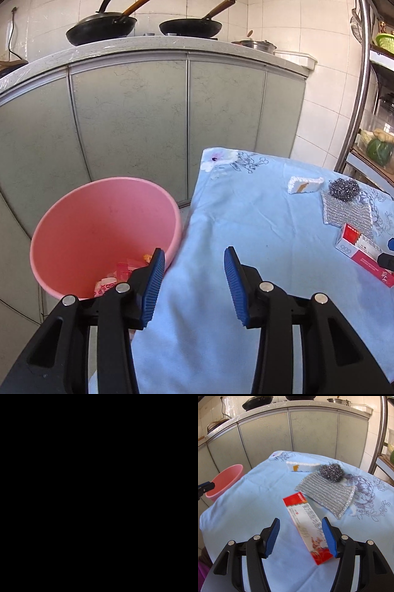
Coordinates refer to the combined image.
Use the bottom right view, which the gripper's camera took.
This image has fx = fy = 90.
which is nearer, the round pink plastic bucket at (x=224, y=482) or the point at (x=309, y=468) the point at (x=309, y=468)
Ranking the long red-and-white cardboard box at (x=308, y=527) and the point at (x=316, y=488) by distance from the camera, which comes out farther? the point at (x=316, y=488)
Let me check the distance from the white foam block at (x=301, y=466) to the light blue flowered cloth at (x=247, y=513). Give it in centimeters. 19.2 cm
